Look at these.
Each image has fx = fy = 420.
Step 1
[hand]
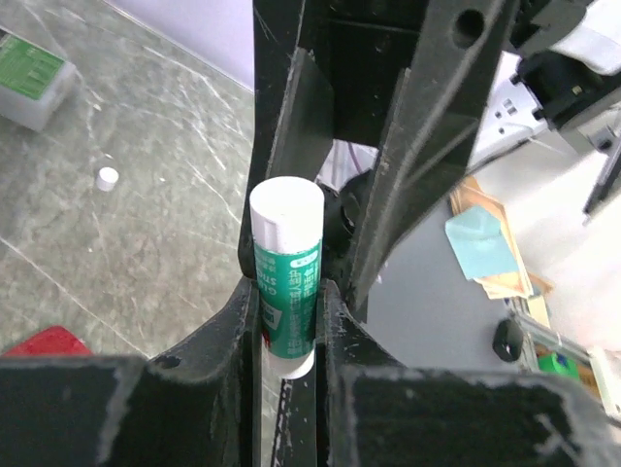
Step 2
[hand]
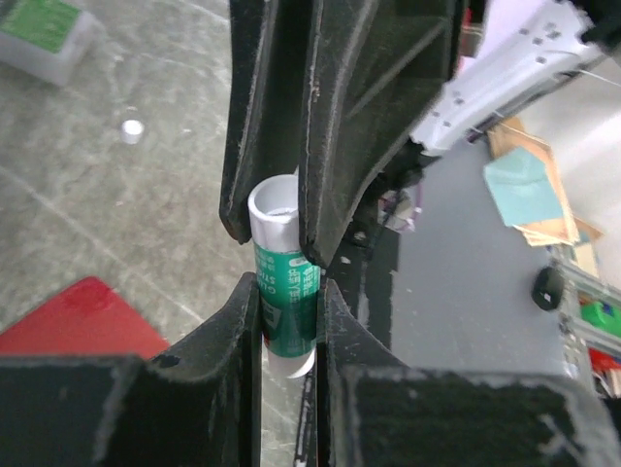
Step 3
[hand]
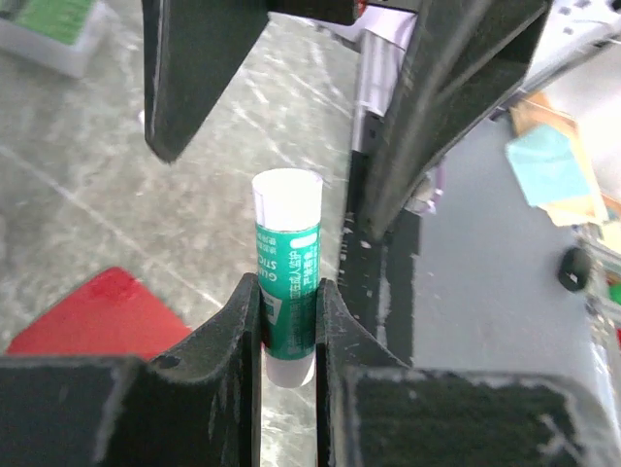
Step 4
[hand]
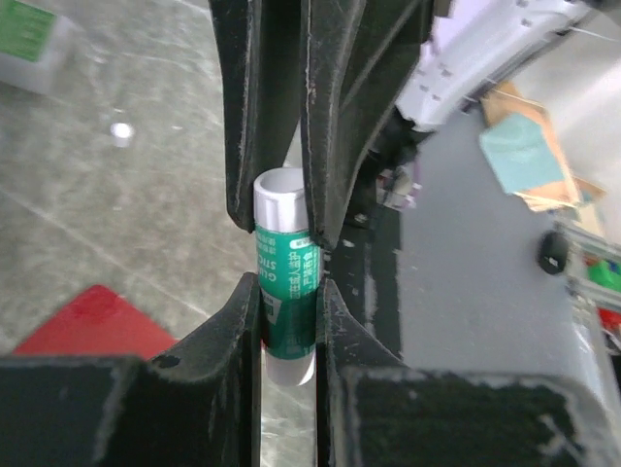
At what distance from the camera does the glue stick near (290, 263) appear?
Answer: 0.123 m.
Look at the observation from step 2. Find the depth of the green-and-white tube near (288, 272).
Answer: 0.112 m.
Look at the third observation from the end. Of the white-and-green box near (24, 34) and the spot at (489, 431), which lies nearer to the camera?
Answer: The spot at (489, 431).
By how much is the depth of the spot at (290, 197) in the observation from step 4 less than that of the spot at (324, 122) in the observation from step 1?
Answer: 0.055 m.
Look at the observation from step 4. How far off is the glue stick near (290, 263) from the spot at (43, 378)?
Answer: 0.091 m.
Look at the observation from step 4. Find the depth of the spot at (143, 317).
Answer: 0.408 m.
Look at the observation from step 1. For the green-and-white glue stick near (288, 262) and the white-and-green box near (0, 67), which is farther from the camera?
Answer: The white-and-green box.
